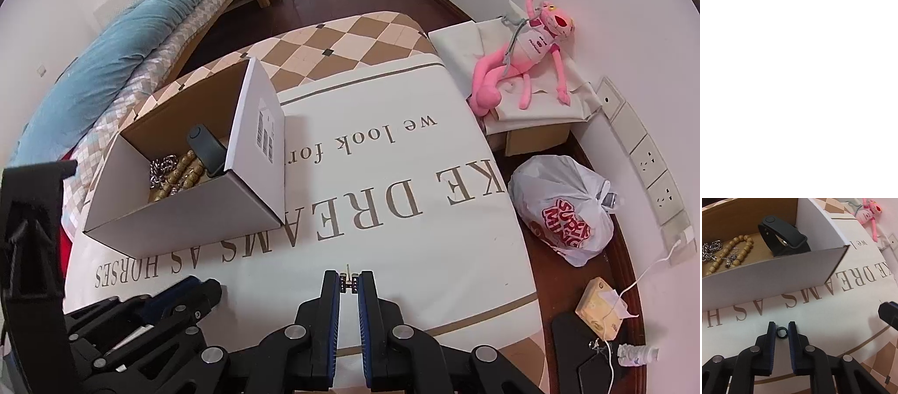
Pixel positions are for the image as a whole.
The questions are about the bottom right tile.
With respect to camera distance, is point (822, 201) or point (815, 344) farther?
point (822, 201)

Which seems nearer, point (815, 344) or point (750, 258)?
point (815, 344)

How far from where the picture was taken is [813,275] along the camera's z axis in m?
0.121

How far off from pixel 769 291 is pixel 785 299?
2.5 cm

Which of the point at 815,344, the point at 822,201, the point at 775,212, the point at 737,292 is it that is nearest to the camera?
the point at 737,292

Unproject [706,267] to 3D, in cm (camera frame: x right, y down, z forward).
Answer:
(-13.7, -4.2, 13.9)

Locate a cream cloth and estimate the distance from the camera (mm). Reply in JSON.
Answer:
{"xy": [820, 317], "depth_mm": 140}

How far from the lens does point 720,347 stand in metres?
0.110

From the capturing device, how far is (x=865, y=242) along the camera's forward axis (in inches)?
8.05

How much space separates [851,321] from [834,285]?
0.051 metres

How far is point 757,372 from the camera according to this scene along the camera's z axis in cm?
6.3

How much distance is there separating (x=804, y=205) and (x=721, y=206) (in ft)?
0.367

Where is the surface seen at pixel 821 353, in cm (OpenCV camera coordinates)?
(1.6, 3.9, 7.6)

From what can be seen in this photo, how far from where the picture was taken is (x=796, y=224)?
0.182 meters

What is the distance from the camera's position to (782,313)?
0.136 meters

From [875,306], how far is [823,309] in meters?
0.086

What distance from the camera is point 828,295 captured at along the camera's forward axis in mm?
152

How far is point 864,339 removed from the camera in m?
0.138
